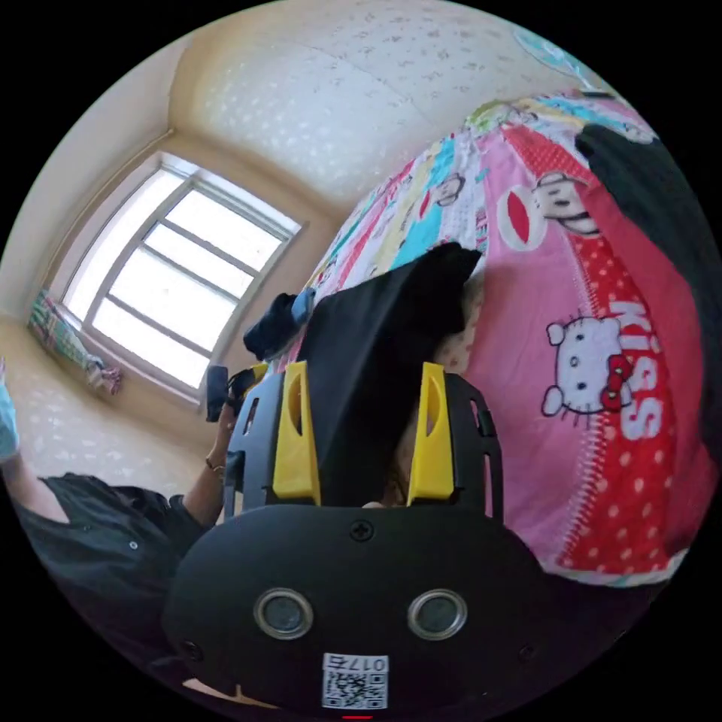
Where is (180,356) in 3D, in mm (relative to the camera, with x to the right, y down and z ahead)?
(-1476, -91, 1366)

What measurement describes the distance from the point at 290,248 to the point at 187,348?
48.06 inches

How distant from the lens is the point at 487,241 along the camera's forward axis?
0.24 metres

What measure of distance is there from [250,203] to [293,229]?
0.53 meters

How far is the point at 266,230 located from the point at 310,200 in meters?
0.52

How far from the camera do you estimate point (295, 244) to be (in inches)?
64.52

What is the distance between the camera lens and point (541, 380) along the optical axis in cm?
12.0

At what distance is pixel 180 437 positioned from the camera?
1259 mm

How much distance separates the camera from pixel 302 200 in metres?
1.64

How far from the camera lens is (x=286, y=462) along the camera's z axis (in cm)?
6.7

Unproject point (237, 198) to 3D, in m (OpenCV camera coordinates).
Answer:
(-1.195, -1.649, 1.456)

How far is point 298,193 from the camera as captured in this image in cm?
158.0

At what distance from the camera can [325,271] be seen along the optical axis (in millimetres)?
975

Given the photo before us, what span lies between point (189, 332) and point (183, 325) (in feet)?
0.31

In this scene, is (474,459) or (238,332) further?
(238,332)

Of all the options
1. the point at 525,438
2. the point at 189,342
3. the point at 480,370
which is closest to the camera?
the point at 525,438

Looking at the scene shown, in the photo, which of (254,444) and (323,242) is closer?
(254,444)

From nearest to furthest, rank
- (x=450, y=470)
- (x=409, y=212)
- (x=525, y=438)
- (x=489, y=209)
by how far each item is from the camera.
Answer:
(x=450, y=470) → (x=525, y=438) → (x=489, y=209) → (x=409, y=212)

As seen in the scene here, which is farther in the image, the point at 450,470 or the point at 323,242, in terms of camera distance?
the point at 323,242

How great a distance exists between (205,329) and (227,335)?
26.6 cm

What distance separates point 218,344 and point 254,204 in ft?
4.54

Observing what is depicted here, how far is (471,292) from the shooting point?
0.719ft

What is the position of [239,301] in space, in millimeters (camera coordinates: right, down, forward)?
(-1007, -553, 1556)
